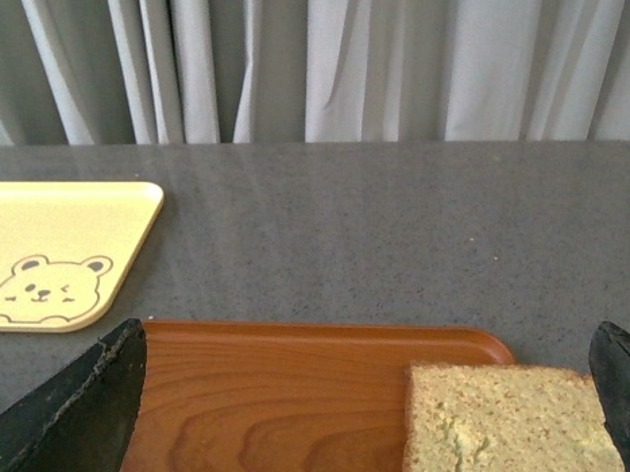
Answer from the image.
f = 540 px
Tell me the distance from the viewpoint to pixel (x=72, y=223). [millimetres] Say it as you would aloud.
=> five hundred sixty-two millimetres
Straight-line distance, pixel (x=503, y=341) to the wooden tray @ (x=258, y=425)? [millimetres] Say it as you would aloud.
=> one hundred ninety-seven millimetres
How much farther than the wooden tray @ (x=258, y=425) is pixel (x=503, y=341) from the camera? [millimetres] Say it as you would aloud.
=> fifty-eight millimetres
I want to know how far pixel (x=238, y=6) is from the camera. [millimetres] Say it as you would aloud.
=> six hundred twenty-eight millimetres
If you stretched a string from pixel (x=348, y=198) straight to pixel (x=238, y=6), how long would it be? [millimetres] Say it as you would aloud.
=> two hundred sixty-eight millimetres
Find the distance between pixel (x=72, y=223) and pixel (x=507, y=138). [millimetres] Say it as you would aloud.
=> five hundred thirty millimetres
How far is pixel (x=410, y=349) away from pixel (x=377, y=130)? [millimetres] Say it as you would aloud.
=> three hundred sixty-six millimetres
